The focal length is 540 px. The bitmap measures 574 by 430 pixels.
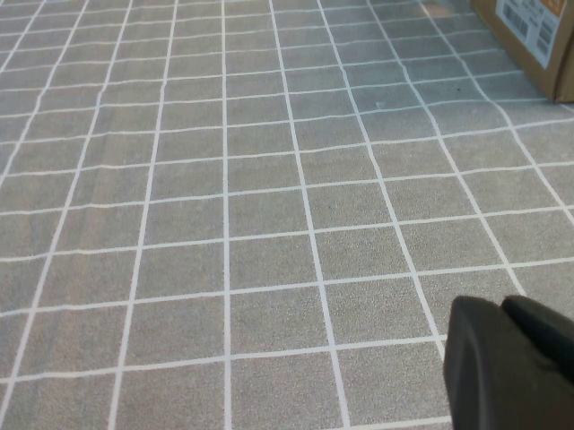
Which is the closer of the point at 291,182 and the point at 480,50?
the point at 291,182

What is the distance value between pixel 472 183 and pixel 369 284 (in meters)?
0.105

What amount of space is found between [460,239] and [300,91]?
0.615 feet

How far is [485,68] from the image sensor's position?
43.3cm

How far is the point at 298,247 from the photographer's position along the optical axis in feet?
0.986

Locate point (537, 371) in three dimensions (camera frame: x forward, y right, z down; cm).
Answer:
(7.9, 3.6, 2.1)

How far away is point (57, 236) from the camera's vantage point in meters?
0.317

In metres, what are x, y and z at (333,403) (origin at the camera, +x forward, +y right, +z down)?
(0.233, 0.021, 0.075)

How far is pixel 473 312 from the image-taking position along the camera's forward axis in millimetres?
102

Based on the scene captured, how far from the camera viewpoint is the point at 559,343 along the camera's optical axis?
89 millimetres

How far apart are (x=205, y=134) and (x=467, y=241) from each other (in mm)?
193

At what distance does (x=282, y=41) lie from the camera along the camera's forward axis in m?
0.487

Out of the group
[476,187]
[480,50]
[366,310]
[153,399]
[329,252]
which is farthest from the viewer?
[480,50]

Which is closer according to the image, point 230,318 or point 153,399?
point 153,399

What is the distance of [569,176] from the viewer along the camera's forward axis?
33.2cm

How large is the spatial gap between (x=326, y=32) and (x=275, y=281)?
30.0 centimetres

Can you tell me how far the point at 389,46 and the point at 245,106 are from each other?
0.148 meters

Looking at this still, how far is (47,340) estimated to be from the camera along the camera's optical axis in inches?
10.40

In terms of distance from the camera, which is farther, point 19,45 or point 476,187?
point 19,45

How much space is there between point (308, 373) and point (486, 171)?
7.08 inches

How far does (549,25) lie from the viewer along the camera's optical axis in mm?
390

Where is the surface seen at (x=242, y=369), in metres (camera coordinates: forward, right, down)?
(0.247, -0.019, 0.065)

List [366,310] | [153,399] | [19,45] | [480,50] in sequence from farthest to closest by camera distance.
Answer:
1. [19,45]
2. [480,50]
3. [366,310]
4. [153,399]
